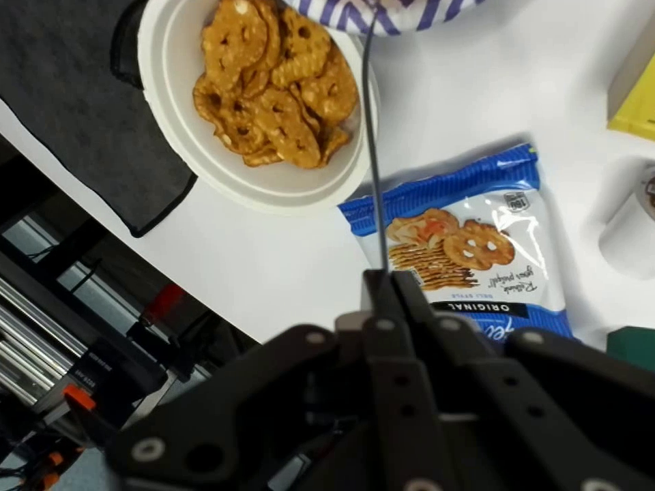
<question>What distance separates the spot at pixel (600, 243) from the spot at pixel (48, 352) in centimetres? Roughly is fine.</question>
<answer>Somewhere around 54 cm.</answer>
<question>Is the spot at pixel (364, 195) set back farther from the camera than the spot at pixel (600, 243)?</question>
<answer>Yes</answer>
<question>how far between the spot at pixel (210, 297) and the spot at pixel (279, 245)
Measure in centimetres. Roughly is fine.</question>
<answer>Looks like 16 cm.</answer>
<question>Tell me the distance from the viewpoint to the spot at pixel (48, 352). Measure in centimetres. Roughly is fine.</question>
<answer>Somewhere near 54 cm.</answer>
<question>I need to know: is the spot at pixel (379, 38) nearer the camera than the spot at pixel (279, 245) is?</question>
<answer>Yes</answer>
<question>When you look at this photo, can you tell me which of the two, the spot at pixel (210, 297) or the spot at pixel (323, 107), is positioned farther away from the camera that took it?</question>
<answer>I think the spot at pixel (210, 297).</answer>
